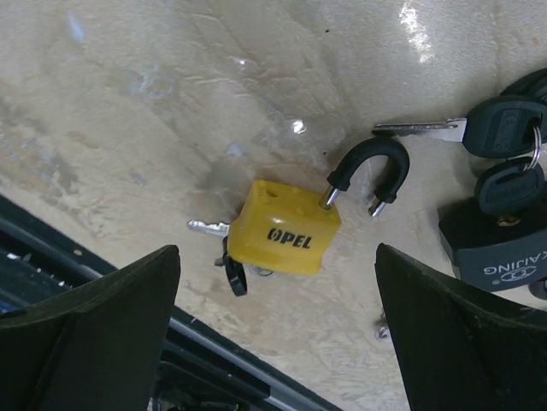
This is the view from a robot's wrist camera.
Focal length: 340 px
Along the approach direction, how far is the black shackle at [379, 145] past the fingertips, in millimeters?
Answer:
31 millimeters
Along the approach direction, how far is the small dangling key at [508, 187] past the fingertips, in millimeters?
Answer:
17 millimeters
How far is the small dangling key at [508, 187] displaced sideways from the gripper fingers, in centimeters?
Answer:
Right: 9.9 centimeters
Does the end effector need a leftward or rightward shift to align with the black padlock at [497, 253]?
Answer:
Right
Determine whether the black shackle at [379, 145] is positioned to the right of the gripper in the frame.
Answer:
Yes
